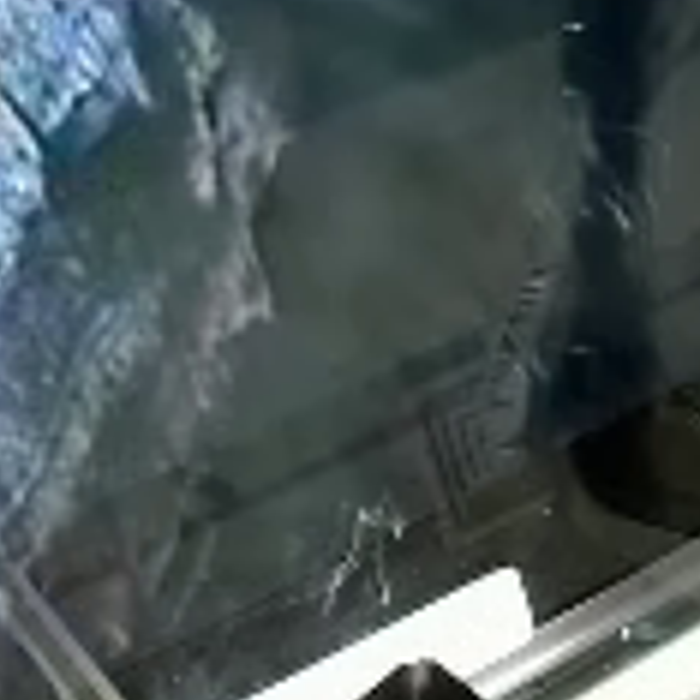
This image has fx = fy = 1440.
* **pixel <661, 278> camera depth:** 36.4 centimetres
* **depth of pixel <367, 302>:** 32.7 centimetres
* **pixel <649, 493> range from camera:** 37.5 centimetres
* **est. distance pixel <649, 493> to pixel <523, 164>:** 9.6 centimetres
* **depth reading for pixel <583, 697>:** 37.8 centimetres
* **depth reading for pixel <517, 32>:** 33.3 centimetres
